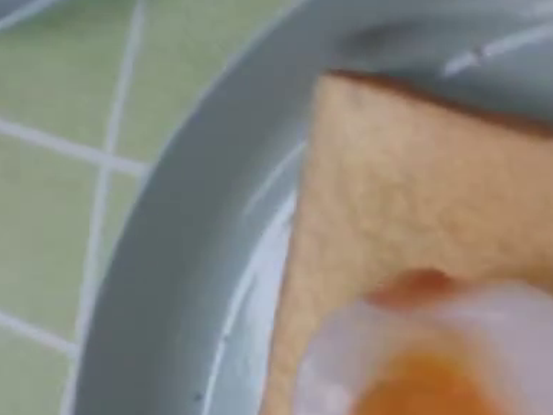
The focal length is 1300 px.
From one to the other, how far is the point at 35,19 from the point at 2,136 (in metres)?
0.039

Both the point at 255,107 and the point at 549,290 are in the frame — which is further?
the point at 255,107

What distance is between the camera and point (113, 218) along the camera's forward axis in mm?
253

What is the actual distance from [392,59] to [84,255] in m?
0.081

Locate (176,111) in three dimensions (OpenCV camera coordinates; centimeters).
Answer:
(-1.9, -1.8, 24.4)

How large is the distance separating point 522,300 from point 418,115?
0.133ft

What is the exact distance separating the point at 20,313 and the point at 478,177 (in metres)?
0.119

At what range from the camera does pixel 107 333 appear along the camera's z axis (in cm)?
23.1

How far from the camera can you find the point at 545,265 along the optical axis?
7.14 inches

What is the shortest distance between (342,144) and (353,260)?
0.018 metres

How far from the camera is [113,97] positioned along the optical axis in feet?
0.831

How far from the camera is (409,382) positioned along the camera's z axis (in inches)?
6.46

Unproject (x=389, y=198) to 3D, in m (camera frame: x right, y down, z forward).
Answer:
(0.017, -0.001, 0.196)

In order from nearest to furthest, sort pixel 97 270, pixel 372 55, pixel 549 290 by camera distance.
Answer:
1. pixel 549 290
2. pixel 372 55
3. pixel 97 270

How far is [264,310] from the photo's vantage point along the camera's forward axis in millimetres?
230

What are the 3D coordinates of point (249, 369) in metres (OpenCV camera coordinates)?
(-0.005, 0.029, 0.232)

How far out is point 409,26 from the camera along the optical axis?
207 millimetres

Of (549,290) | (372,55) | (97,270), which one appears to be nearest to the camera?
(549,290)

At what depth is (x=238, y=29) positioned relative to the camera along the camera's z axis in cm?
23.5

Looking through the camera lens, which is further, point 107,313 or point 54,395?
point 54,395

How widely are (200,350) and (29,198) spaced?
56 millimetres

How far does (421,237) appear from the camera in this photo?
0.193m
